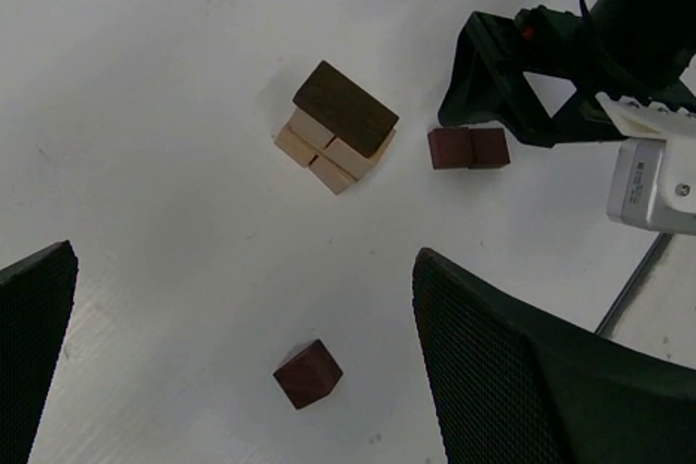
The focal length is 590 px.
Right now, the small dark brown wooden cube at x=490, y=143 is 0.358 metres from the gripper tips.
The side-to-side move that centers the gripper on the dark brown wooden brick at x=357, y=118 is 0.061 metres to the right.
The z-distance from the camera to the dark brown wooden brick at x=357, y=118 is 0.357 metres.
